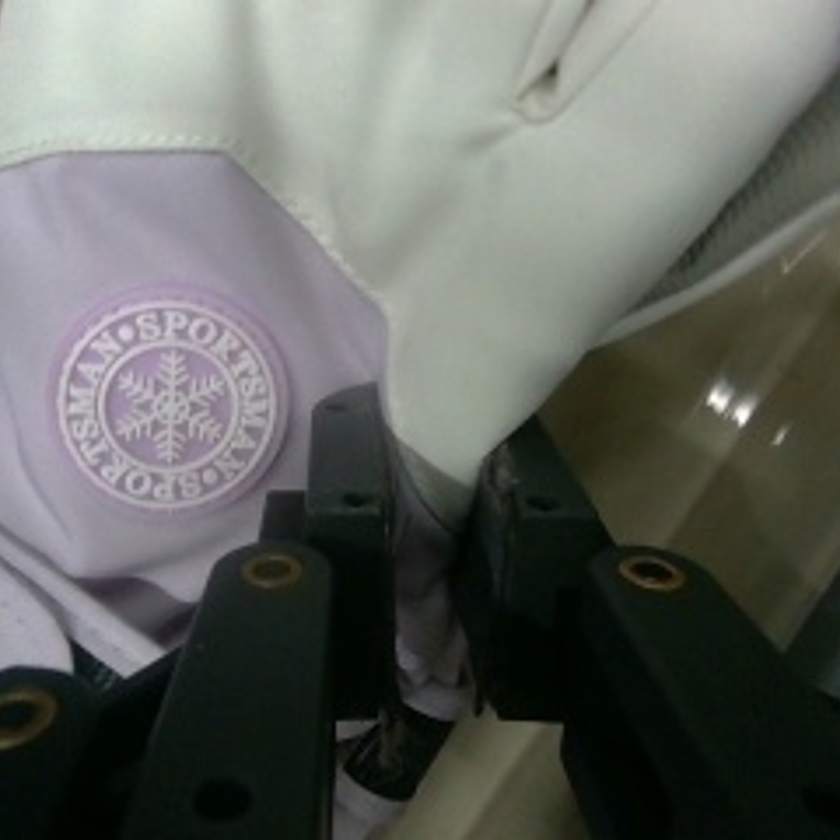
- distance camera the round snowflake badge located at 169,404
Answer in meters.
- 0.081m
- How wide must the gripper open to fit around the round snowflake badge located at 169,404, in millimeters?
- 23mm
